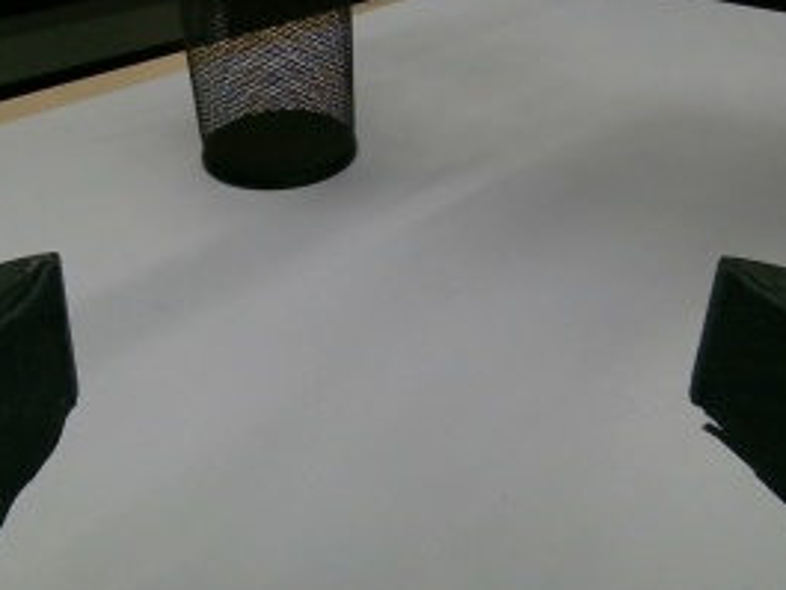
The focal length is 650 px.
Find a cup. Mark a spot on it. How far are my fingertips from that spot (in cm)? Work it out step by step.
Where the fingertips would meet: pixel (396, 287), depth: about 11.2 cm
Cup: pixel (274, 60), depth: about 28.7 cm
Forward = object depth - fingertip depth = 28.7 - 11.2 = 17.5 cm
Right of the fingertips: about -3.9 cm
Down from the fingertips: about -9.8 cm
Straight-line distance = sqrt(forward^2 + right^2 + down^2) = sqrt(17.5^2 + (-3.9)^2 + (-9.8)^2) = 20.4 cm
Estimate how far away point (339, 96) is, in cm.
31.4
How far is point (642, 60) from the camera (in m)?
0.46
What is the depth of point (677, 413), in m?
0.20
